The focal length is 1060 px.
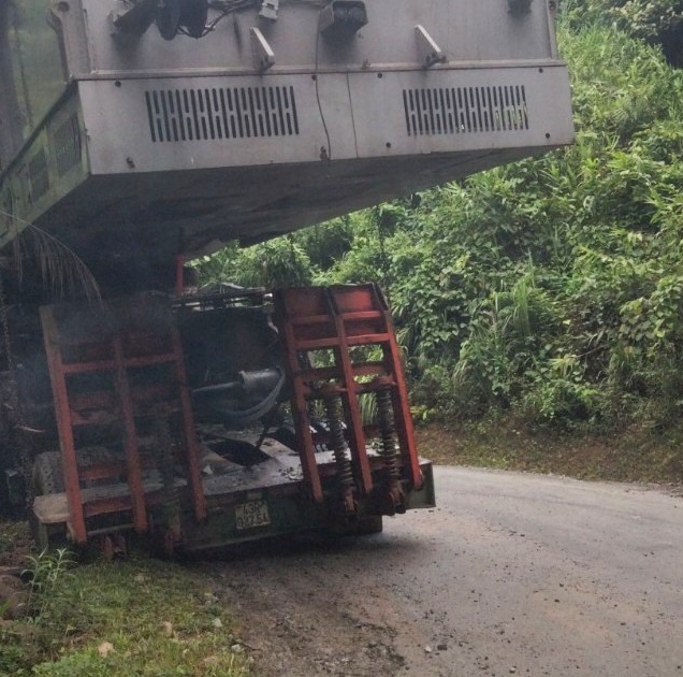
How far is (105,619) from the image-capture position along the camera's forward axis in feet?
17.6

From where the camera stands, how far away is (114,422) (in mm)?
6723

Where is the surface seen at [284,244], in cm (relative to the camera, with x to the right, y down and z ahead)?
(-88, -143, 1611)

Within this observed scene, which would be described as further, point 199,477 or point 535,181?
point 535,181

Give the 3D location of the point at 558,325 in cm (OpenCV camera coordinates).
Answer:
(268, -16, 1323)

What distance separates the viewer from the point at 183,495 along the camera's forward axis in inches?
265

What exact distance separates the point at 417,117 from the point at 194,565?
11.2 feet

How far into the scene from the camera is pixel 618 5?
60.5 ft

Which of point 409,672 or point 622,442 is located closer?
point 409,672

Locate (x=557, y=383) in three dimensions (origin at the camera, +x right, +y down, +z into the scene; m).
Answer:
(2.45, 0.51, 12.19)

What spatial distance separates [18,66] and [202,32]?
1580mm

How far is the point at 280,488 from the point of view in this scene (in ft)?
22.8

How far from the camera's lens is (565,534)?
7359mm

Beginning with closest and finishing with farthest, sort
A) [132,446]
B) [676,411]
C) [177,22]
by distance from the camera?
1. [177,22]
2. [132,446]
3. [676,411]

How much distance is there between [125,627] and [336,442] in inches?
85.6

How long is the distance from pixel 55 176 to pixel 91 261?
5.62ft

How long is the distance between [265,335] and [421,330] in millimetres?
7752

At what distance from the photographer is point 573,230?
14.3 metres

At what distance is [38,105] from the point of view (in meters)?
5.31

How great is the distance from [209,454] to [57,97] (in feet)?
11.0

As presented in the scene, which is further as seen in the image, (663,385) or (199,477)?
(663,385)

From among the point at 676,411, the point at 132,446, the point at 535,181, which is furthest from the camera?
the point at 535,181

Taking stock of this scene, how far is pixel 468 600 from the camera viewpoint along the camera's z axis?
5.87 meters
